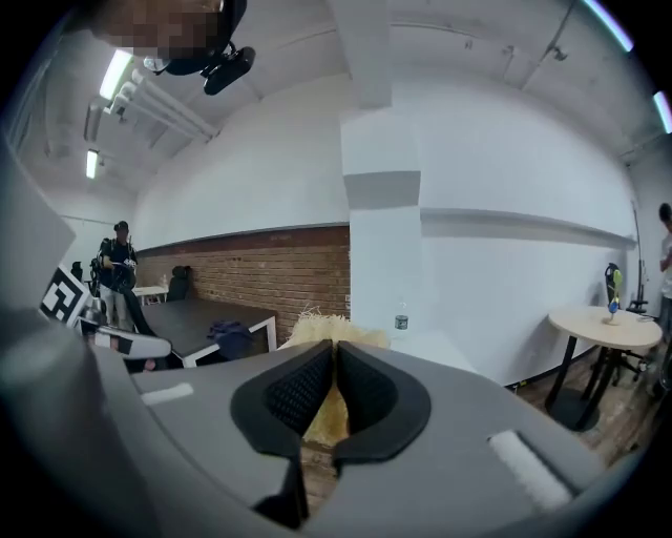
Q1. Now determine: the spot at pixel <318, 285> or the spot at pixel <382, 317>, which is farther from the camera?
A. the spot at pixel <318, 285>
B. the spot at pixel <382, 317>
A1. A

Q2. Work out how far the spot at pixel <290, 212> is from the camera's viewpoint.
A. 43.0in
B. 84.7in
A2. A

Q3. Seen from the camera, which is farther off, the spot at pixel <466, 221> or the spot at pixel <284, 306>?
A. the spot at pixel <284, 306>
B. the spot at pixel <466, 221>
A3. A

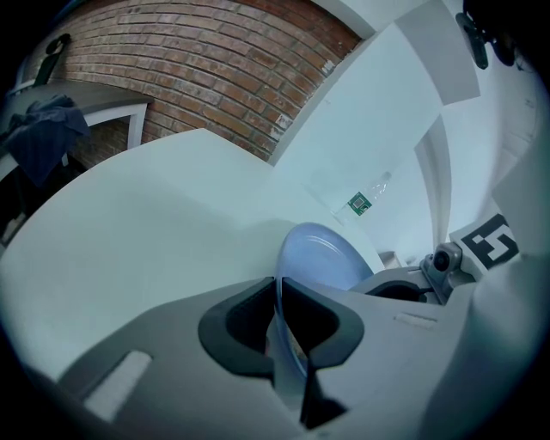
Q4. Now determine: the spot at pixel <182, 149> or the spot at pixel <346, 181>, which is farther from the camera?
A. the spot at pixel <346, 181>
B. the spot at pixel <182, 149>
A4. A

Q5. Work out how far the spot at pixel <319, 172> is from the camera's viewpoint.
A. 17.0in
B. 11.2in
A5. A

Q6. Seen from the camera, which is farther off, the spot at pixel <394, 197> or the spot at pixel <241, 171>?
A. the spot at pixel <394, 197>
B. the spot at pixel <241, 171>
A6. A

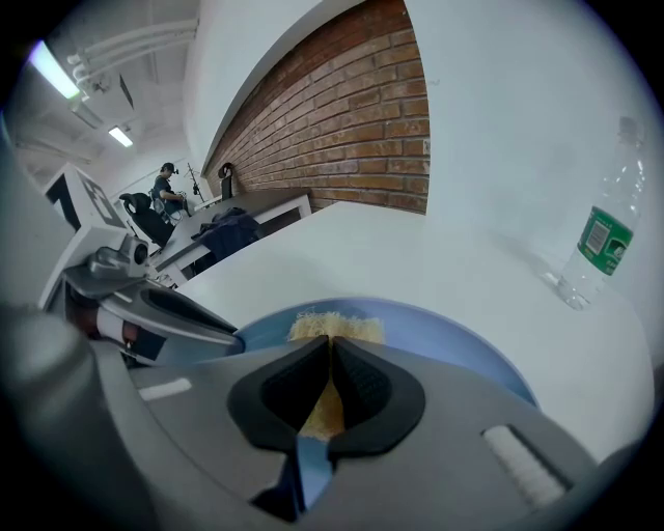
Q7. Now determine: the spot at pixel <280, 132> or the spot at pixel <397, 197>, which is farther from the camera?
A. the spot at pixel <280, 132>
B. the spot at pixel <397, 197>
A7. A

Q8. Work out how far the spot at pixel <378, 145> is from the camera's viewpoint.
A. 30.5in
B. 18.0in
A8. B

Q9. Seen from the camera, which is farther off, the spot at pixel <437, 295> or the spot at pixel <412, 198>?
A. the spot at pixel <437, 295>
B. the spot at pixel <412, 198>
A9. B

